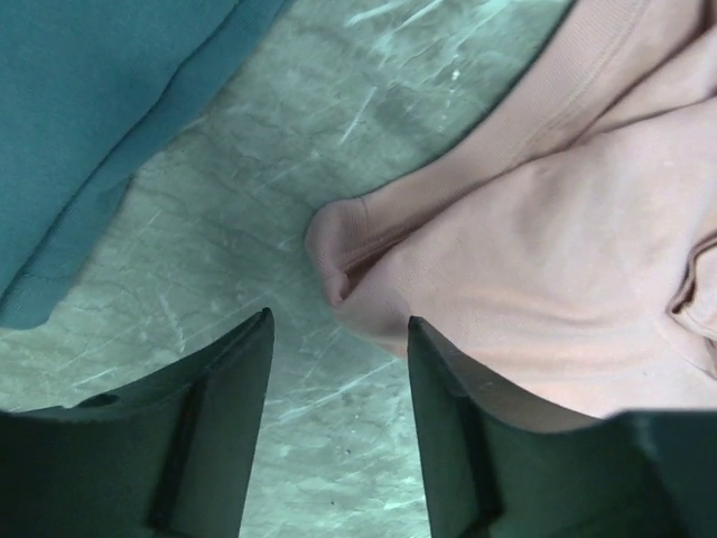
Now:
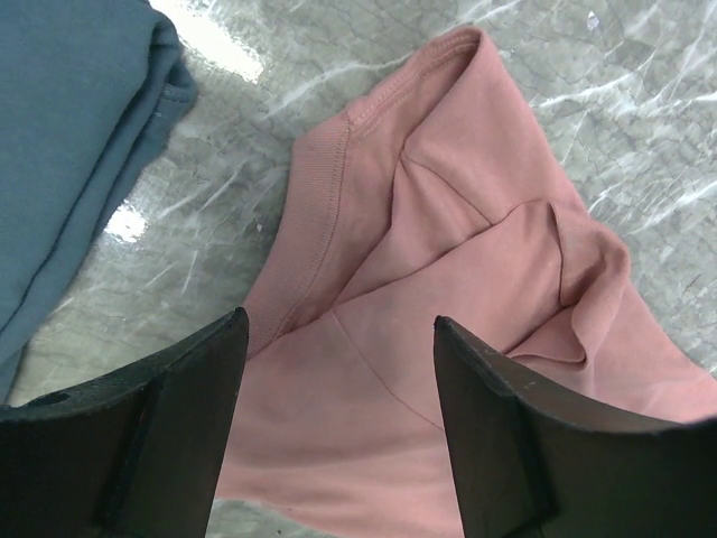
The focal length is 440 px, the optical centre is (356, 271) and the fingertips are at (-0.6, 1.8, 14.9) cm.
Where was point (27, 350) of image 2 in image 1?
[132, 181]
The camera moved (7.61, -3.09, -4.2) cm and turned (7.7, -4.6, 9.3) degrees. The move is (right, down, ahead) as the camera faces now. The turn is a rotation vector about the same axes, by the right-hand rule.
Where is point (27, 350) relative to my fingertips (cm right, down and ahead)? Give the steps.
Match in image 1: (132, 181)
Lens distortion: small
Without the rotation = (132, 181) rotated by (-7.7, 4.6, -9.3) degrees = (171, 276)
Shift in x = 171 − 27 = 144 px
Pixels from centre = 171 − 356 = -185 px
Depth = (focal length × move right − pixels from centre × move ahead) / shift = (440 × 7.61 − (-185) × (-4.2)) / 144 = (3348.4 − 777) / 144 = 2571.4 / 144 = 17.9 cm
Right of the camera ≈ -13.6 cm
Down from the camera ≈ 3.2 cm
From the fingertips = (right, down, depth) − fingertips = (-13.6, 3.2, 17.9) − (-0.6, 1.8, 14.9) = (-13.0, 1.4, 3.0) cm
Between the fingers? no
